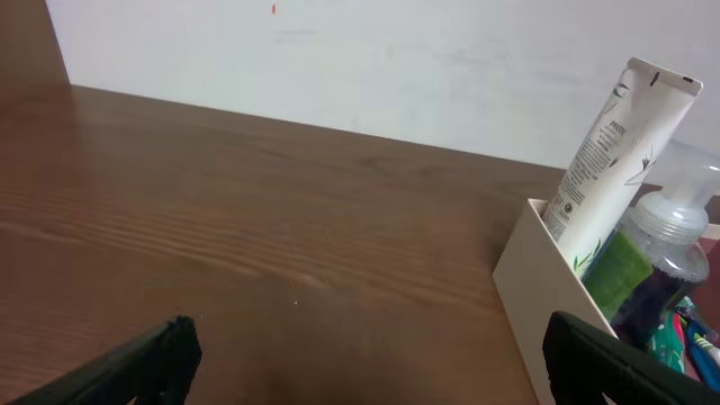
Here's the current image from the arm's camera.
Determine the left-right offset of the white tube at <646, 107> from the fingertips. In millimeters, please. right: 177 mm
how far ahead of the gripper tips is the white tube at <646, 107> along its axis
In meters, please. 0.158 m
